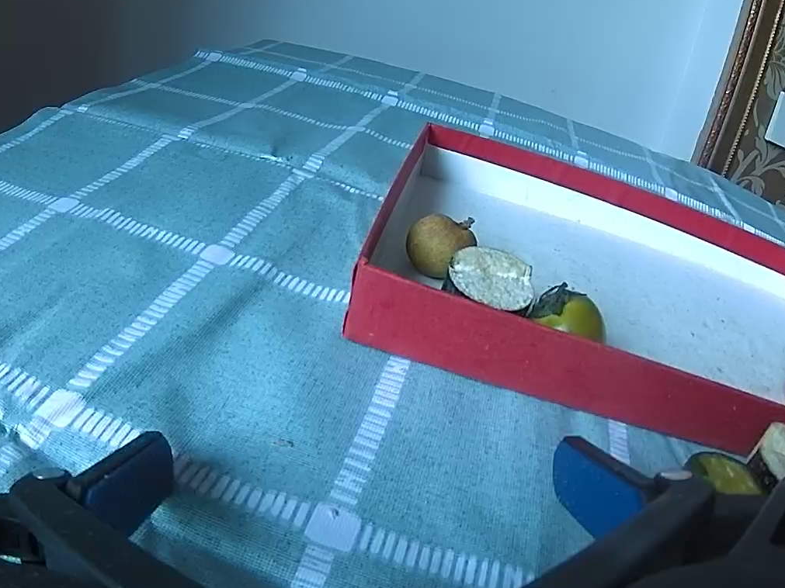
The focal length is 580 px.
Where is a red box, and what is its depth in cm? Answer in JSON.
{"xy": [710, 310], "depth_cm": 30.0}
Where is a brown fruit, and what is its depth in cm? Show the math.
Position in the image: (434, 236)
Edge pixels: (414, 266), (455, 222)
Apparent size = √((455 - 414)² + (266 - 222)²) = 60 px
Real size ≈ 2.7 cm
Distance = focal length × real size / apparent size = 580 × 2.7 / 60 = 26.1 cm
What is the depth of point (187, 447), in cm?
16.2
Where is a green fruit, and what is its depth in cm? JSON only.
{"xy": [567, 310], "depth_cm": 20.2}
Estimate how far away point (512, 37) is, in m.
0.781
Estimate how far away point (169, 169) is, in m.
0.309
